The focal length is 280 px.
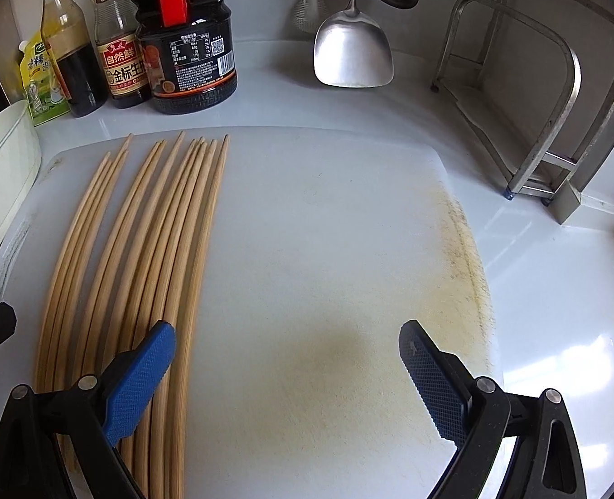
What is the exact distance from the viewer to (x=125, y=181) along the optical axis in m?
0.174

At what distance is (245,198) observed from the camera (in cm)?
17.0

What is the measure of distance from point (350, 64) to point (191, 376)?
0.320 m

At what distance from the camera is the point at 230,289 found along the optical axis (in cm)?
13.8

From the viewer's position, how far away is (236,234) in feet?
0.509

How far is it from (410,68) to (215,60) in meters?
0.272

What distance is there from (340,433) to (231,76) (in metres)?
0.322

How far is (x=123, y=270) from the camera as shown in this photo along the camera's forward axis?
0.429 ft

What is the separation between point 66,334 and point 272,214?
145 mm

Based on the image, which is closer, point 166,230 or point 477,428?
point 477,428

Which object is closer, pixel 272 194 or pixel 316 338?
pixel 316 338

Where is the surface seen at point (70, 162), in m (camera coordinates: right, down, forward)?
(-0.230, -0.088, 0.190)

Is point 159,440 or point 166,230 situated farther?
point 166,230

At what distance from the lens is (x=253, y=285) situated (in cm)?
14.0

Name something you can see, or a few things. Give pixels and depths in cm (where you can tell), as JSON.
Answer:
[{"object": "metal spatula", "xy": [352, 51], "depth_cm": 24.9}, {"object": "board", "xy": [331, 260], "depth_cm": 15.1}, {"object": "steel rack", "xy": [548, 102]}]

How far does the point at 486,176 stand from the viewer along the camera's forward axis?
0.230 metres

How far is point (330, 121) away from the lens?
0.816ft

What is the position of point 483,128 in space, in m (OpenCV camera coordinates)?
(0.196, -0.132, 0.240)
